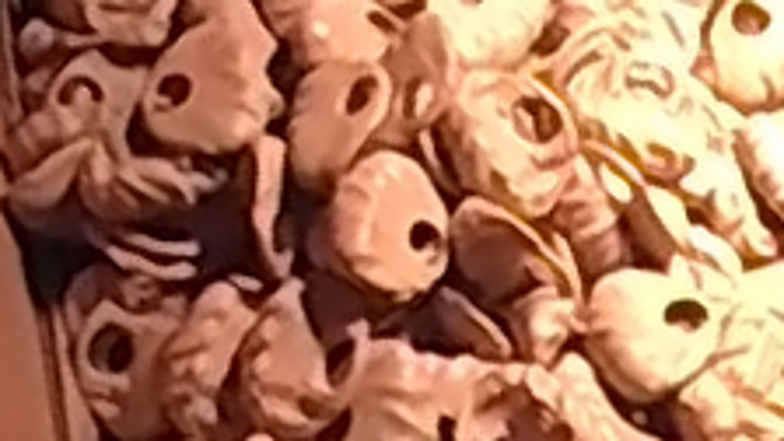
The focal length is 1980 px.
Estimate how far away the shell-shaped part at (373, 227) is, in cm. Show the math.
Endpoints: (391, 151), (391, 303)
Physical size: about 2.3 cm
Size in pixels = 303 - 151 = 152 px
Depth = focal length * physical size / size in pixels = 1980 * 2.3 / 152 = 30.0 cm
